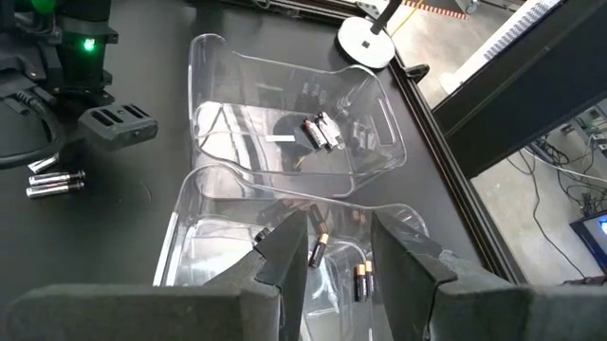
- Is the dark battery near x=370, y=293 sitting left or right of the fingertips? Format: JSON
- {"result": "right"}
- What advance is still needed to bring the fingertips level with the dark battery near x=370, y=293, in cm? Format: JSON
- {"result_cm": 19.4}
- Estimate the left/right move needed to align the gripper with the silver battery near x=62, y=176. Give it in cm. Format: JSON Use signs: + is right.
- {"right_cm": -26.8}
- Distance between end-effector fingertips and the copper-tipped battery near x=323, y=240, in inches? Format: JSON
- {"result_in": 10.6}
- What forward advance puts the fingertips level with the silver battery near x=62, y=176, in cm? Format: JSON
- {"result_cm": 19.6}
